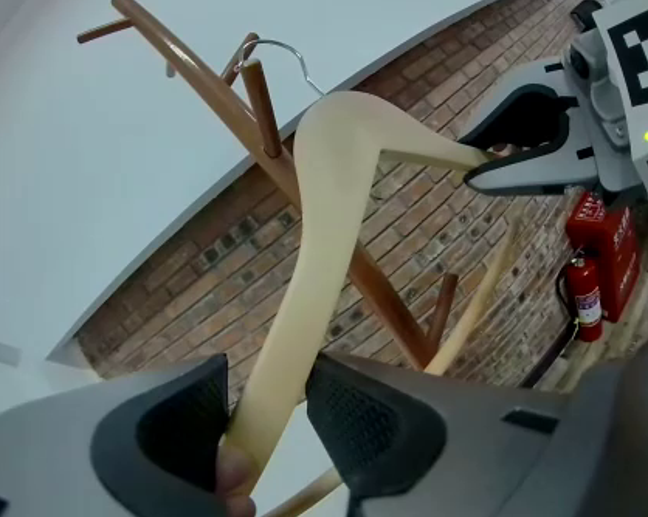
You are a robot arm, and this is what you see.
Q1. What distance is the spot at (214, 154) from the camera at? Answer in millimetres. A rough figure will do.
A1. 464 mm

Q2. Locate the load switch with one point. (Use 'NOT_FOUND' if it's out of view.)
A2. NOT_FOUND

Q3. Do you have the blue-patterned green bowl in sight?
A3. no

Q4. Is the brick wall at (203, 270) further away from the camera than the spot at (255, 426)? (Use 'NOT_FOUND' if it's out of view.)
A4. yes

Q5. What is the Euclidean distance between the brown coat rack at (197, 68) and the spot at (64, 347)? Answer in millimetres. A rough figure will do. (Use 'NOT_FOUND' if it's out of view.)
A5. 1055 mm

